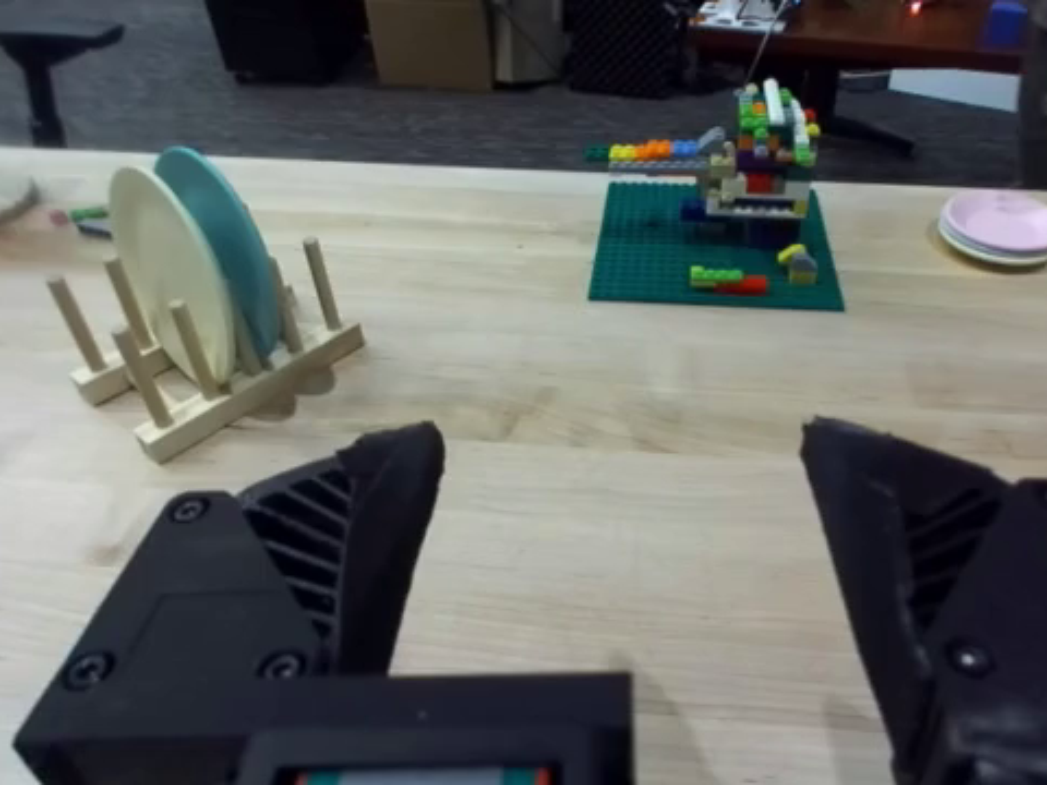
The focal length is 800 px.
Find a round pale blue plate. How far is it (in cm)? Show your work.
Pixel: (184, 171)
Endpoints: (176, 147), (280, 331)
Size in the image = √((280 - 176)² + (331 - 147)²) = 211 px
Real size ≈ 10.0 cm
Distance = focal length × real size / size in the image = 800 × 10.0 / 211 = 37.9 cm
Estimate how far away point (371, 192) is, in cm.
61.5
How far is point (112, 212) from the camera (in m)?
0.407
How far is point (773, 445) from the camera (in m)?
0.406
